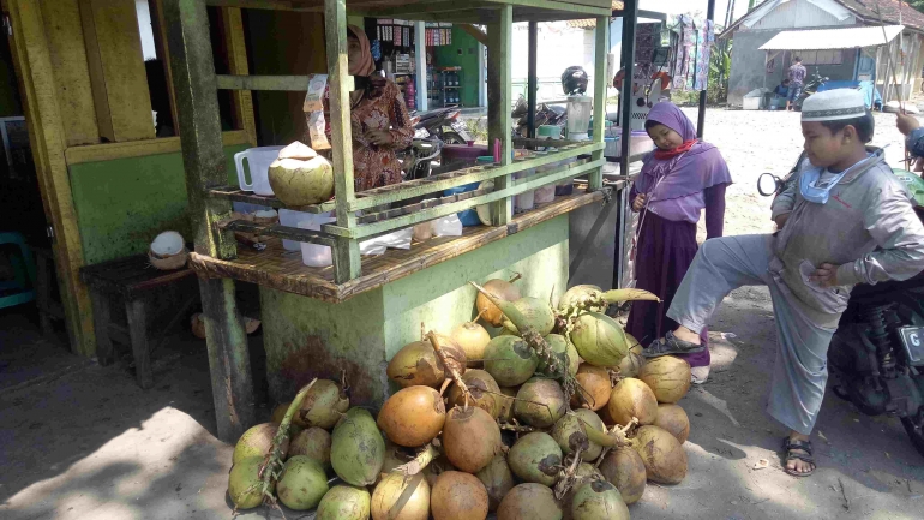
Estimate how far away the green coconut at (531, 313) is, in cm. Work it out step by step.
Opposite edges: (503, 322), (555, 321)
Actual size ≈ 24.7 cm
Apparent size = sqrt((555 - 503)^2 + (322 - 321)^2) = 52 px
Focal length ≈ 650 px
Distance = focal length * actual size / apparent size = 650 * 24.7 / 52 = 308.8 cm
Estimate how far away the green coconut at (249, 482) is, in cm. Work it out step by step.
Opposite edges: (246, 457), (246, 509)
Actual size ≈ 20.9 cm
Apparent size = 509 - 457 = 52 px
Distance = focal length * actual size / apparent size = 650 * 20.9 / 52 = 261.2 cm
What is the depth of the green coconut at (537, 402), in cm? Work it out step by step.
Opposite edges: (513, 403), (568, 403)
Actual size ≈ 23.3 cm
Apparent size = 568 - 513 = 55 px
Distance = focal length * actual size / apparent size = 650 * 23.3 / 55 = 275.4 cm
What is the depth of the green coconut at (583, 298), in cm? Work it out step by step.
Opposite edges: (558, 306), (603, 303)
Actual size ≈ 24.1 cm
Apparent size = sqrt((603 - 558)^2 + (306 - 303)^2) = 45 px
Distance = focal length * actual size / apparent size = 650 * 24.1 / 45 = 348.1 cm
